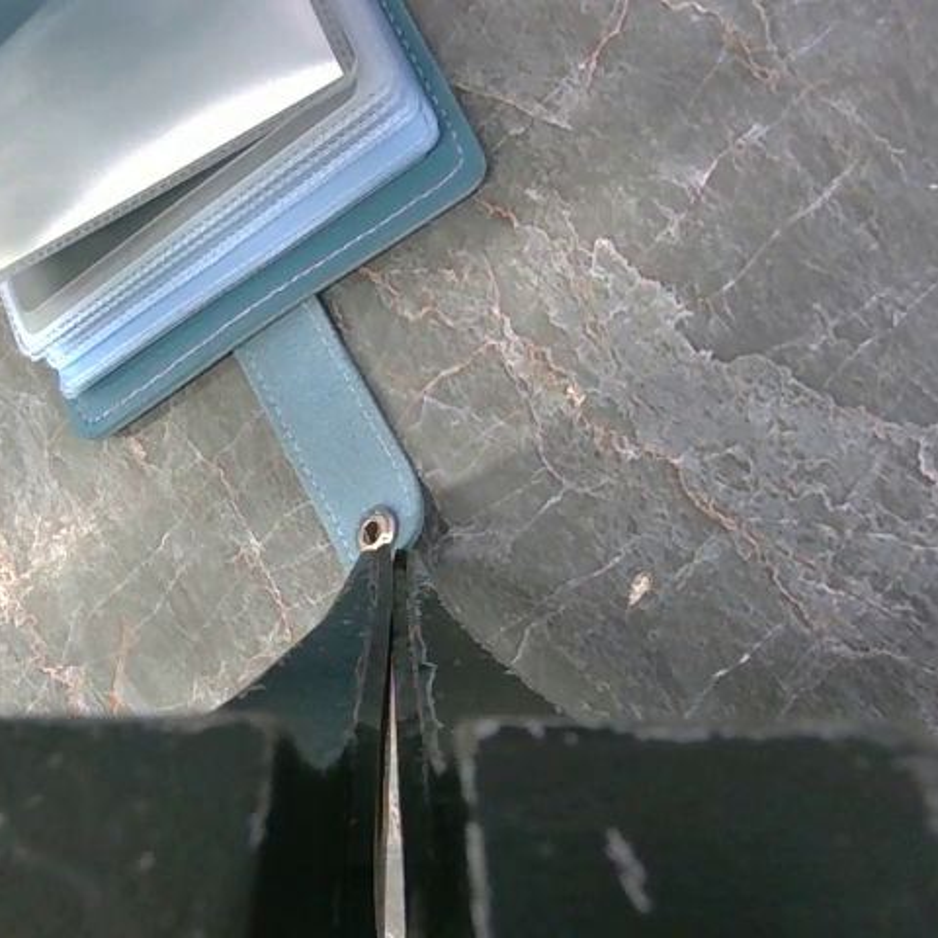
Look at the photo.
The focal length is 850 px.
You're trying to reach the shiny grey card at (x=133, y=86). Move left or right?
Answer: Left
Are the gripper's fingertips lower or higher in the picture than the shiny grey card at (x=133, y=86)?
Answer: Lower
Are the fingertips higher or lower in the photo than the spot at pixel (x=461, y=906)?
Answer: Higher
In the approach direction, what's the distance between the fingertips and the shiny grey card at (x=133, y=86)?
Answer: 6.7cm
